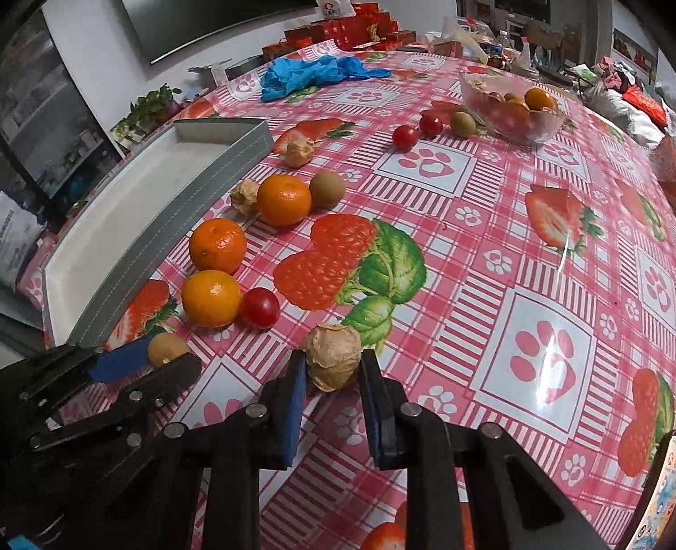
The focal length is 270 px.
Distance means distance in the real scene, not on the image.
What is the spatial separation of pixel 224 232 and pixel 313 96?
0.29 m

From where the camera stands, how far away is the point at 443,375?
0.394ft

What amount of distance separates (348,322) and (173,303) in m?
0.13

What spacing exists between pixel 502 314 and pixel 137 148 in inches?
18.35

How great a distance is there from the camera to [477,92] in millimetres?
202

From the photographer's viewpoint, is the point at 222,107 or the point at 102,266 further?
the point at 222,107

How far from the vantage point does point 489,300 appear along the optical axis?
0.448ft

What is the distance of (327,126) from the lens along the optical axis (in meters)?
0.27

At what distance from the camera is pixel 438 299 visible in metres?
0.14

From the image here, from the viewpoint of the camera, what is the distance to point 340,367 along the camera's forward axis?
0.346 ft

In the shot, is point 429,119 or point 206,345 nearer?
point 206,345

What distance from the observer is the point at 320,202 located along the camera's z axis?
0.18 meters

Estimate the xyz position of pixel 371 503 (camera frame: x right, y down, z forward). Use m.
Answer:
(0.016, 0.103, 0.091)

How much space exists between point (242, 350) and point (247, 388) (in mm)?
23

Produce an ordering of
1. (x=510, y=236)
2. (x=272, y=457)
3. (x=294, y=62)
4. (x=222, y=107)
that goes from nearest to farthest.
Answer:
(x=272, y=457) < (x=510, y=236) < (x=222, y=107) < (x=294, y=62)

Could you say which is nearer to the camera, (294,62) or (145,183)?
(145,183)

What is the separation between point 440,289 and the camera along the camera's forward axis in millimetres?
146

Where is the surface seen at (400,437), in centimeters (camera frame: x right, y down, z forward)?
(1.8, 4.6, 6.7)

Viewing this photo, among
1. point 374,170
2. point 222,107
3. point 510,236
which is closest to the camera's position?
point 510,236

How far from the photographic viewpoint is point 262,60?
147.8 centimetres

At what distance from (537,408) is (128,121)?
76.71 inches

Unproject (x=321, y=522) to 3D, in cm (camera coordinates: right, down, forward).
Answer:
(-0.7, 11.5, 8.8)

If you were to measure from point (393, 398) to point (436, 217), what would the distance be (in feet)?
0.43
